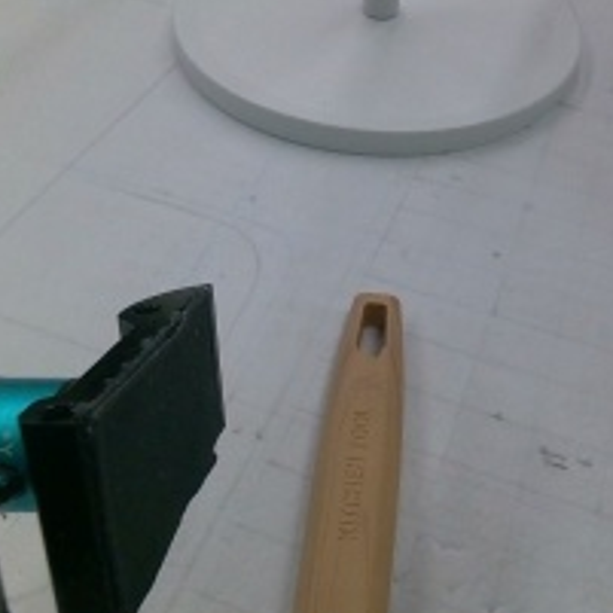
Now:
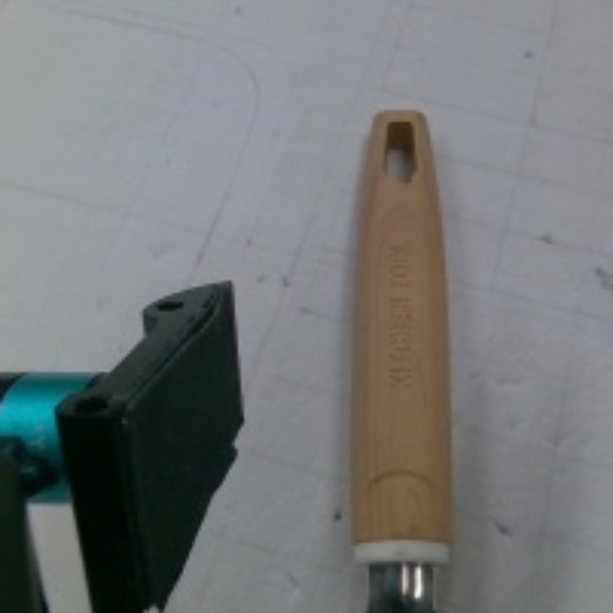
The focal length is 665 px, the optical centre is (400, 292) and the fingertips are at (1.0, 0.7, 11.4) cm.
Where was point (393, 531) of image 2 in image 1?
out of view
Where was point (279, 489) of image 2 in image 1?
out of view
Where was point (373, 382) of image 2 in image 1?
[323, 533]
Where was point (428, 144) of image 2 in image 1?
[399, 324]
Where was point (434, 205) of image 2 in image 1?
[398, 378]
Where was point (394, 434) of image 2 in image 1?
[335, 584]
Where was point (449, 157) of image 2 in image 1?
[417, 336]
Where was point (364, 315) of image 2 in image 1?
[323, 470]
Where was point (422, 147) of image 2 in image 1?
[393, 326]
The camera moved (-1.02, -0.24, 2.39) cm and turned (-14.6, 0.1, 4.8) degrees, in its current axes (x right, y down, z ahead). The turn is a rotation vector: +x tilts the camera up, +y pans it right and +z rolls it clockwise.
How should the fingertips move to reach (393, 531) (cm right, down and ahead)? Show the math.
In image 1: out of view, so can't triangulate
Estimated depth ≈ 13.6 cm
Right of the camera = (x − centre x) × depth / focal length = (393 − 400) × 13.6 / 665 = -0.1 cm
Down from the camera = (y − centre y) × depth / focal length = (531 − 292) × 13.6 / 665 = 4.9 cm
Offset = (right, down, depth) − fingertips = (-0.1, 4.9, 13.6) − (1.0, 0.7, 11.4) = (-1.1, 4.2, 2.2) cm
Would the fingertips close on that exact spot? no
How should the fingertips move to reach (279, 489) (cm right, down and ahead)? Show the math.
In image 1: out of view, so can't triangulate
Estimated depth ≈ 15.8 cm
Right of the camera = (x − centre x) × depth / focal length = (279 − 400) × 15.8 / 665 = -2.9 cm
Down from the camera = (y − centre y) × depth / focal length = (489 − 292) × 15.8 / 665 = 4.7 cm
Offset = (right, down, depth) − fingertips = (-2.9, 4.7, 15.8) − (1.0, 0.7, 11.4) = (-3.9, 4.0, 4.4) cm
Would the fingertips close on that exact spot? no
